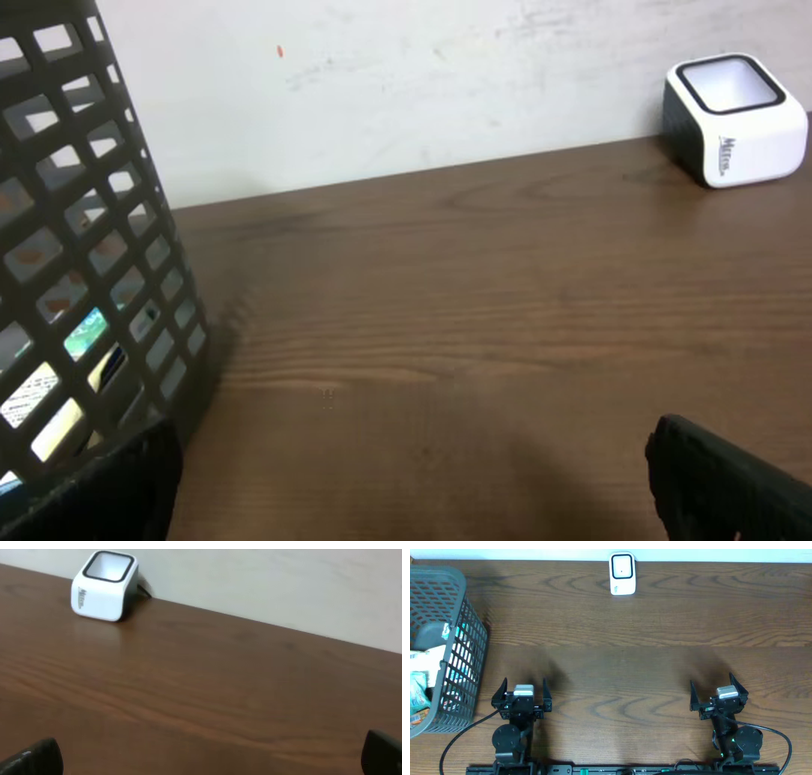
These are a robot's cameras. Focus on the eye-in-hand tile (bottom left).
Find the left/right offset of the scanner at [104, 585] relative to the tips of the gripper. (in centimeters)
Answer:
left: 16.8 cm
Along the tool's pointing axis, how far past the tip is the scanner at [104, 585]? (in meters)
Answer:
0.410 m
